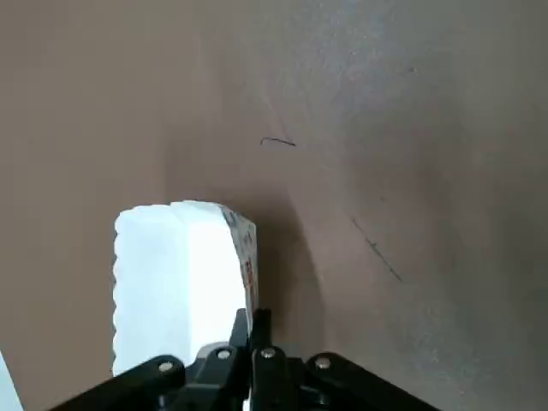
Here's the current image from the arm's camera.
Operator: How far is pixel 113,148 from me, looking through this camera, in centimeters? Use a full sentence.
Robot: Relative to the camera, pixel 113,148 sits at a depth of 22.5 centimeters.
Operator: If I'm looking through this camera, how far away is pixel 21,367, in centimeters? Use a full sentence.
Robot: Pixel 21,367 sits 34.4 centimeters from the camera.
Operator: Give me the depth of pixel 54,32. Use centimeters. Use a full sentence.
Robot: Pixel 54,32 lies at roughly 22.3 centimeters from the camera.
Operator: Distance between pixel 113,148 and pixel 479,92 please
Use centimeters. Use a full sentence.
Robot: From pixel 113,148 to pixel 479,92 it is 21.4 centimeters.
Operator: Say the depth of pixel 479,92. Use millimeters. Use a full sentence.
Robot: Seen from the camera, pixel 479,92 lies at a depth of 136 millimeters.
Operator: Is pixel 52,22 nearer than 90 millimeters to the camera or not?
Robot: No
